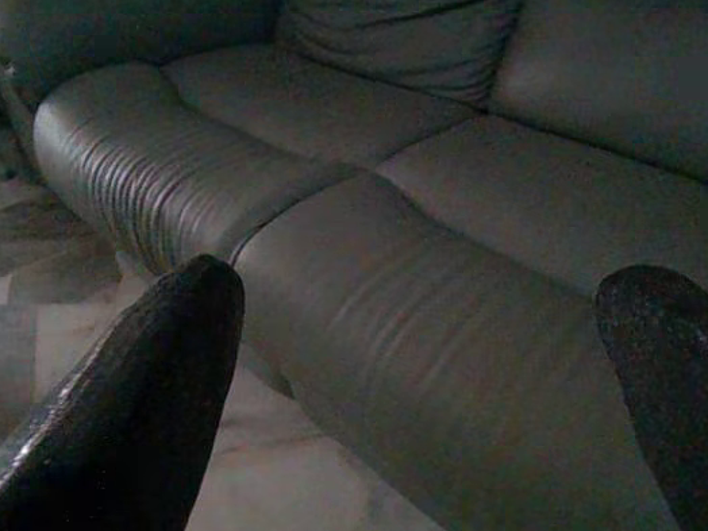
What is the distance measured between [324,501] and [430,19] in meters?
0.809

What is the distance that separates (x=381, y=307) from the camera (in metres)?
0.544

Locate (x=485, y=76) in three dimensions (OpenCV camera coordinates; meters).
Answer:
(0.224, -0.322, 0.920)

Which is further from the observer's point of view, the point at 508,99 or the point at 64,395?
the point at 508,99

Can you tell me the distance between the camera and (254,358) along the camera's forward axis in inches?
34.14

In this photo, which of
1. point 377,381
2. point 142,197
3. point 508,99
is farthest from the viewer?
point 508,99

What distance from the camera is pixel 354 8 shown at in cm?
99.7

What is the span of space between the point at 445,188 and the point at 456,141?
145 mm

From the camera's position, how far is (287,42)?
112.5 centimetres

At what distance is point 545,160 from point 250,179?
1.349 ft

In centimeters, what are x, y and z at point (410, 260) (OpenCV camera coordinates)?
(6.0, -0.6, 58.7)

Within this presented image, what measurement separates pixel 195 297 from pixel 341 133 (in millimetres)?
778

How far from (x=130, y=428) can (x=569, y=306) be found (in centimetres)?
53.9

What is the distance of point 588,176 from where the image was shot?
731mm

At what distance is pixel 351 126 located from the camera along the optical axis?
0.848m

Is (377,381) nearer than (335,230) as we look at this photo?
Yes

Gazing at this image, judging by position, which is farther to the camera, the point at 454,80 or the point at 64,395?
the point at 454,80

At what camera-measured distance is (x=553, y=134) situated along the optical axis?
0.844 metres

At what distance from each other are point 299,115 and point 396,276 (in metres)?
0.419

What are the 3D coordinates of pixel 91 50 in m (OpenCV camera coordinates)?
(-0.453, -0.371, 0.958)

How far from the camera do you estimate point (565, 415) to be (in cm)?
45.2

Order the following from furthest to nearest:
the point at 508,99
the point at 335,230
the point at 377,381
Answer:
the point at 508,99 > the point at 335,230 > the point at 377,381

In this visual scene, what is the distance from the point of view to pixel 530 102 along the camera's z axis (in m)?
0.868
